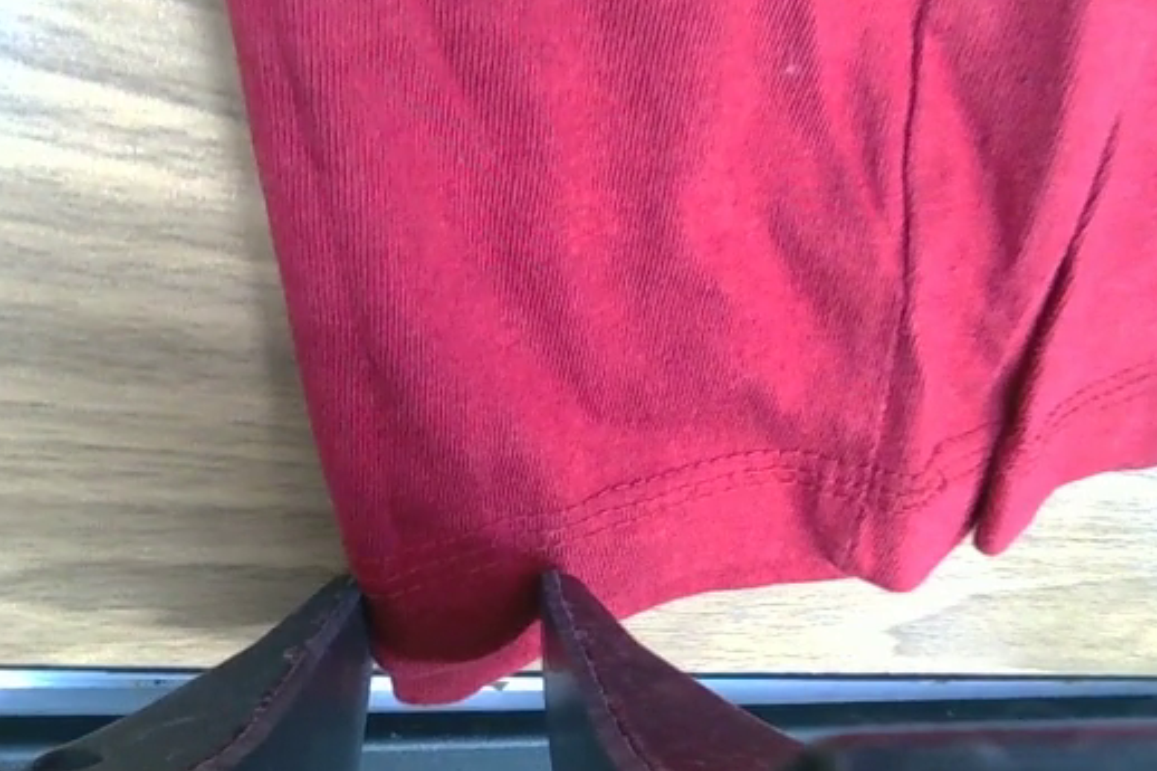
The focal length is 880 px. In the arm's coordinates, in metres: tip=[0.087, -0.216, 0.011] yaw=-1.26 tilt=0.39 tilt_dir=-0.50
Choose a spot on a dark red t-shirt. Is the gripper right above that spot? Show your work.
Dark red t-shirt: at (662, 242)
Spot straight below the gripper: (454, 592)
Error right in the picture ≈ 0.031 m
Error up in the picture ≈ 0.058 m
Picture right, in the arm's axes = (cos(yaw), sin(yaw)) = (cos(-1.26), sin(-1.26)) = (0.306, -0.952)
Picture up, in the arm's axes = (-sin(yaw), cos(yaw)) = (0.952, 0.306)
Move = error right × picture right + error up × picture up = 0.031 × (0.306, -0.952) + 0.058 × (0.952, 0.306) = (0.065, -0.012) m
Target = tip + move = (0.087, -0.216) + (0.065, -0.012) = (0.152, -0.228) m
Distance to move = √(0.065² + (-0.012)²) = 0.066 m
Lined up (within 0.02 m)? 0.066 ≥ 0.02, so no
